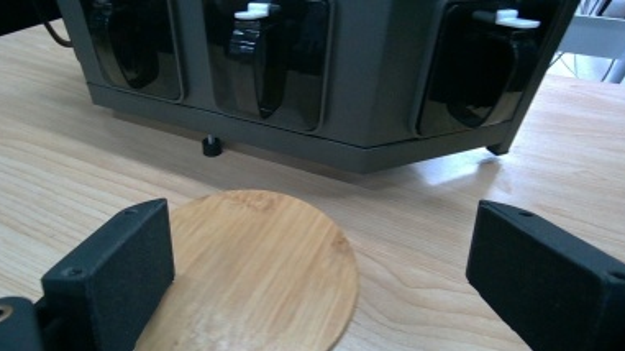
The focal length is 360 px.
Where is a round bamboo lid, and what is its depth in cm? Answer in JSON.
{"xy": [251, 319], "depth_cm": 9.0}
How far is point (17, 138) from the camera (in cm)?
31.0
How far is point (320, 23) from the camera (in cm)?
19.2
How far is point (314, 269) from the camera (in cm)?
10.1
